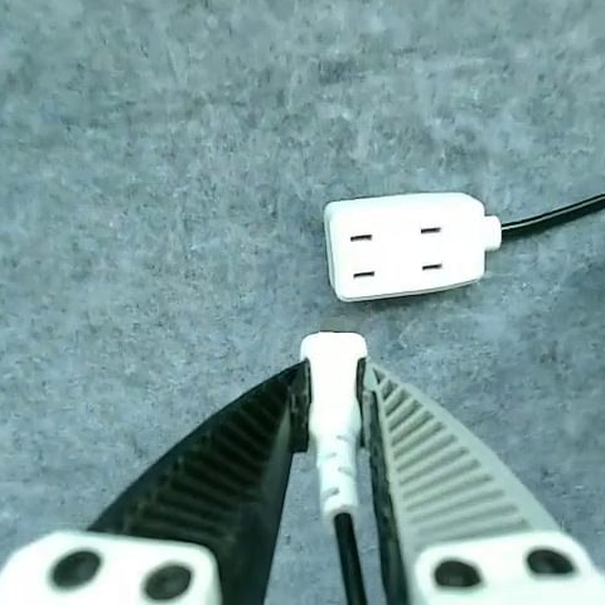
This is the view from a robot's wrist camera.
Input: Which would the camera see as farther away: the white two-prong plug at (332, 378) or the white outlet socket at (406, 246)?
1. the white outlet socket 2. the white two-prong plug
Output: 1
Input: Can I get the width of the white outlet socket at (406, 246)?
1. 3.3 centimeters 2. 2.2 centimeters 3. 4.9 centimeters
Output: 1
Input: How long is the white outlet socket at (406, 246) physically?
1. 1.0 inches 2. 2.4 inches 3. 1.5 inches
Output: 2
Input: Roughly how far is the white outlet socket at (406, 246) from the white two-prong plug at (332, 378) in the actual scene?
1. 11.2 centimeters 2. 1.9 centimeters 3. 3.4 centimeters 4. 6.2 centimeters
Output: 4
